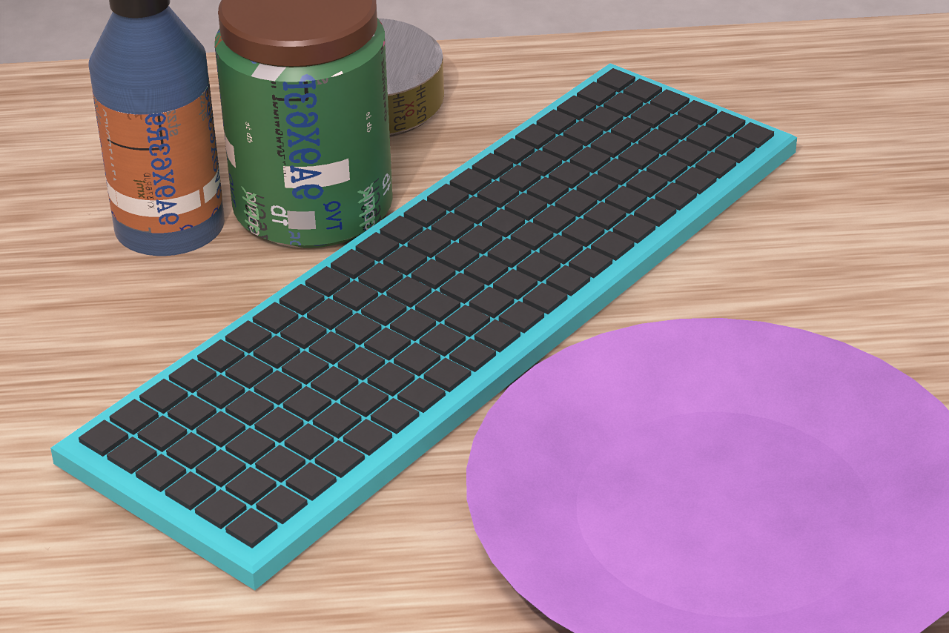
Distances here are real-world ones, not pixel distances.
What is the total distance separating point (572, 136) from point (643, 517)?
29.3 centimetres

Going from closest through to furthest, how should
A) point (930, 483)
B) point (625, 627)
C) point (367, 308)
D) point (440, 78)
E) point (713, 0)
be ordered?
point (625, 627) < point (930, 483) < point (367, 308) < point (440, 78) < point (713, 0)

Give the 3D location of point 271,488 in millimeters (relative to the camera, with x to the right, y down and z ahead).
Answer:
(-90, 77, 890)

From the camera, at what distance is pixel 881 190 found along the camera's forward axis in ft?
3.586

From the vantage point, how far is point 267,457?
903 millimetres

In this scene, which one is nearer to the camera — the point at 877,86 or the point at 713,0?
the point at 877,86

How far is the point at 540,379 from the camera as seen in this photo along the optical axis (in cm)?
93.9

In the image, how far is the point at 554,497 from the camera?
89.4 centimetres

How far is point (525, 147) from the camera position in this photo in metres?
1.102

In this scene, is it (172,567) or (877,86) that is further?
(877,86)

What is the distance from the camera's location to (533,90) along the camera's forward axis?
1.180m

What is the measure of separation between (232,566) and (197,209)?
0.822ft

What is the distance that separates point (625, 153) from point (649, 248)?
0.278 ft

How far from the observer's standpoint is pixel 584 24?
259.7cm

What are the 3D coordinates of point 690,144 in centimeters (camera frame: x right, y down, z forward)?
(11.9, -9.5, 110.2)

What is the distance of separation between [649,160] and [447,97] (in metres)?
0.147

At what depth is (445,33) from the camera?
8.478 feet
